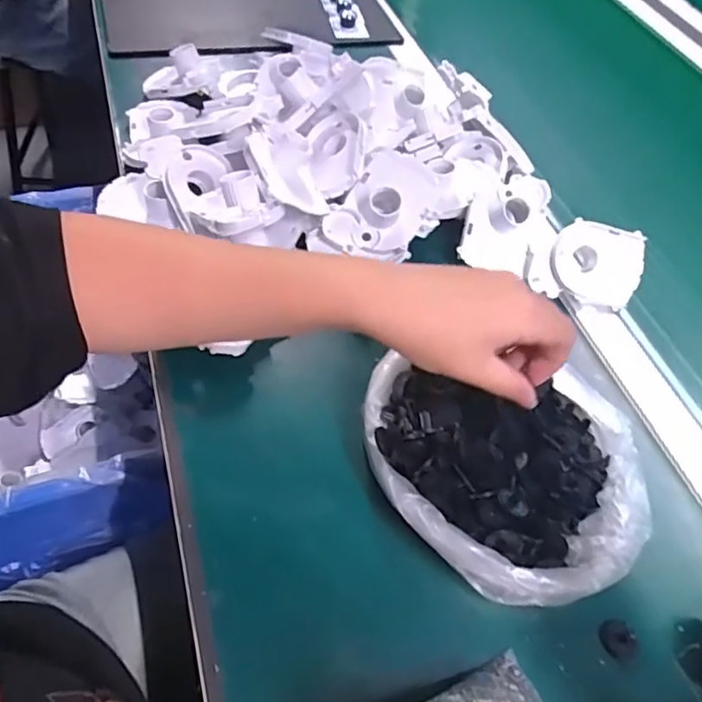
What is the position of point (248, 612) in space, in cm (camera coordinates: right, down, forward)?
(-6.1, 15.5, 34.2)

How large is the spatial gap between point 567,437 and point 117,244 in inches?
11.89

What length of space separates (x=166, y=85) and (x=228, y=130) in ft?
0.420

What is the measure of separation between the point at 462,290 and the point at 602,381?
0.682 feet

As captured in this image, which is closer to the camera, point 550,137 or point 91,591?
point 91,591

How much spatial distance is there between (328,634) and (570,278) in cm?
35.1

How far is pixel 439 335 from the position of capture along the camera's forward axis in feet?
0.985

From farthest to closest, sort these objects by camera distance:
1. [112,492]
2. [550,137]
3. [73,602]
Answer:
1. [550,137]
2. [112,492]
3. [73,602]

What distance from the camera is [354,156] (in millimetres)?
481

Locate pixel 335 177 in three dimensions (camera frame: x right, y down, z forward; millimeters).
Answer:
(-13, -146, 488)

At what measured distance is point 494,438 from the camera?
1.221ft

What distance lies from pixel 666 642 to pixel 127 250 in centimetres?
38.6

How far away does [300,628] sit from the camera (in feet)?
1.122

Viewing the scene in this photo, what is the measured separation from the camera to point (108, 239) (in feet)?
0.983

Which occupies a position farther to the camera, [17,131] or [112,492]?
[17,131]

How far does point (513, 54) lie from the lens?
1.475m

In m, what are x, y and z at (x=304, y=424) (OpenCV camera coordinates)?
(-0.034, 0.054, 0.425)

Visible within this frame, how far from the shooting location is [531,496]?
14.21 inches

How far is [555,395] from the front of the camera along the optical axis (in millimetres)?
401

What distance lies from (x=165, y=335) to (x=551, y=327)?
8.22 inches

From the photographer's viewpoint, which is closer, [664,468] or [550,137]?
[664,468]

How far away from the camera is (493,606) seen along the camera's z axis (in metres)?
0.355

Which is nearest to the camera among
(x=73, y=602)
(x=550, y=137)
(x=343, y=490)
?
(x=343, y=490)
